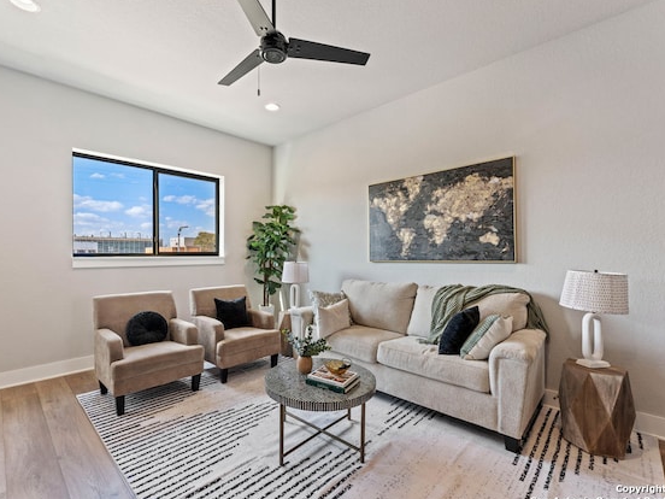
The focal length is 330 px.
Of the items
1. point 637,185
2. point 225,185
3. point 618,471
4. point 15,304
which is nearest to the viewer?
point 618,471

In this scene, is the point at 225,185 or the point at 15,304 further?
the point at 225,185

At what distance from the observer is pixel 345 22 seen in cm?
252

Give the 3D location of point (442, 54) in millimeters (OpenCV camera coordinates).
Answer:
(955, -1704, 2988)

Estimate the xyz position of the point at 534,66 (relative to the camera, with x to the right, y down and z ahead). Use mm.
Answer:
(1707, -1553, 2954)

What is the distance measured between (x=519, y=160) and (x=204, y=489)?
3.37m

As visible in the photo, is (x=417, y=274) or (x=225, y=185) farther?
(x=225, y=185)

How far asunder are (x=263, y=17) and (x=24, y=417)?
10.8 ft

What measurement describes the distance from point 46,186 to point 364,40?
11.1 ft

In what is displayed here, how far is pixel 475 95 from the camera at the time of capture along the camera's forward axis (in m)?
3.28

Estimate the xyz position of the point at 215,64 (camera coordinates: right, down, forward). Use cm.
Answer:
(-109, -170, 300)

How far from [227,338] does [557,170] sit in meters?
3.30

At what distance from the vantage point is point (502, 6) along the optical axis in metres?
2.43

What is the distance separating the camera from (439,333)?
115 inches

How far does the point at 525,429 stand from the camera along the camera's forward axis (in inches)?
92.5

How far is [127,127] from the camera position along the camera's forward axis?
3795mm

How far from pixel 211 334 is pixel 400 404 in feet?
6.10

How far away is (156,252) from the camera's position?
4.16 metres

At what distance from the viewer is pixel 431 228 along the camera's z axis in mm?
3521

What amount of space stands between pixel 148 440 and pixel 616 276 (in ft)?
10.7

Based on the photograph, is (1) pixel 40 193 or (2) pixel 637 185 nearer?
(2) pixel 637 185

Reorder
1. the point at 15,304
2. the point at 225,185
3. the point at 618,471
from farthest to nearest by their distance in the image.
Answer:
the point at 225,185 → the point at 15,304 → the point at 618,471

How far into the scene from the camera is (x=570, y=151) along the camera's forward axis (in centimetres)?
281
